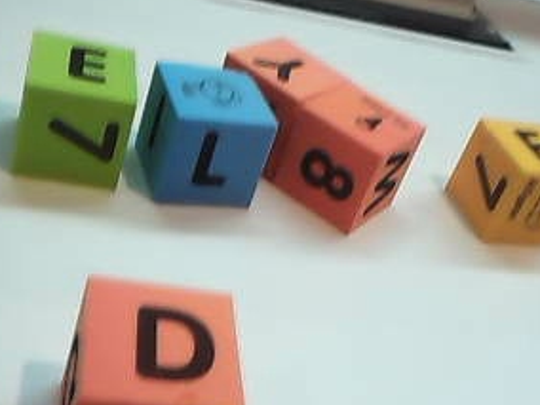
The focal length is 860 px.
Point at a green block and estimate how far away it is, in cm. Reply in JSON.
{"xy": [80, 107], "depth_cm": 38.4}
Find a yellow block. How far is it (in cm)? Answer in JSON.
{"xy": [520, 181], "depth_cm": 44.9}
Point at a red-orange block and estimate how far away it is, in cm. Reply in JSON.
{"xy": [151, 386], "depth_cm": 25.5}
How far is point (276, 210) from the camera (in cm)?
43.9
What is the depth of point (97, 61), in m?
0.406
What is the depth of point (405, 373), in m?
0.368
